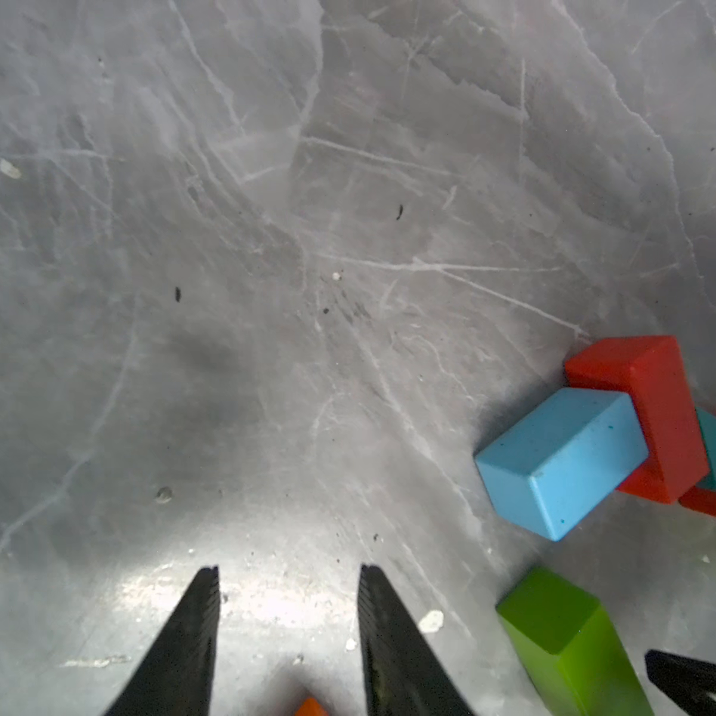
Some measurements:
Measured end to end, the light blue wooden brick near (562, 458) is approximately 6.5 centimetres.
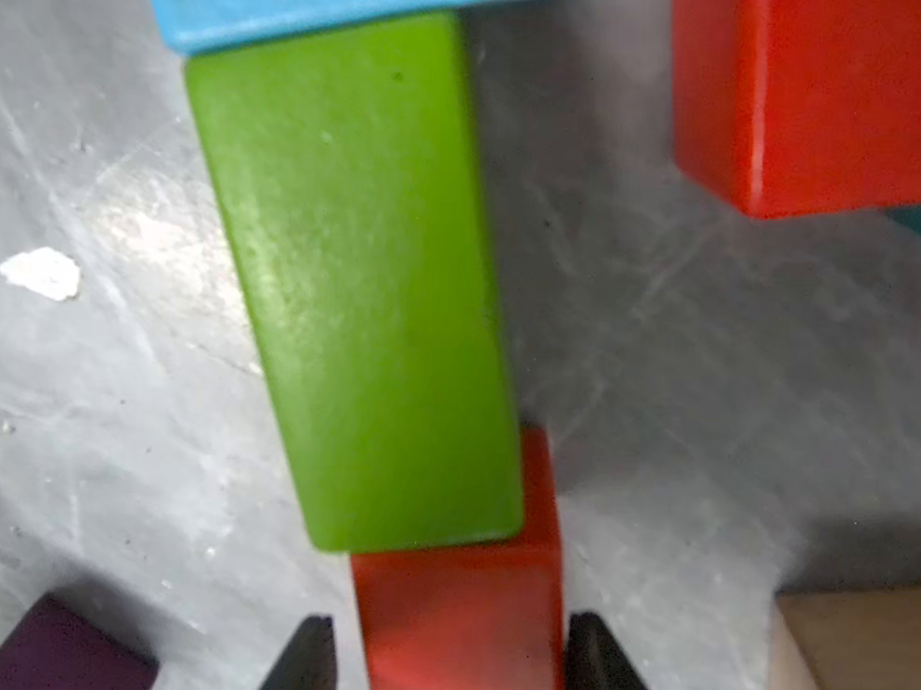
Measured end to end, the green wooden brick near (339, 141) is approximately 6.0 centimetres.
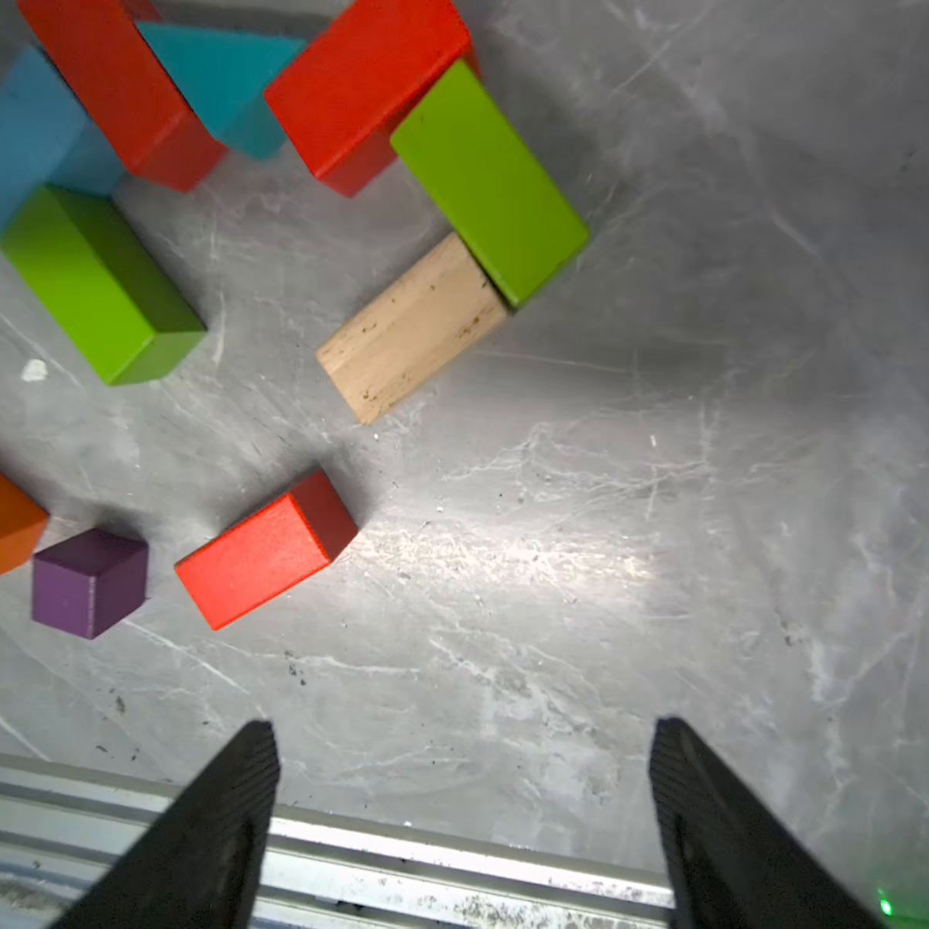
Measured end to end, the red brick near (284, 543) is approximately 6.7 centimetres.
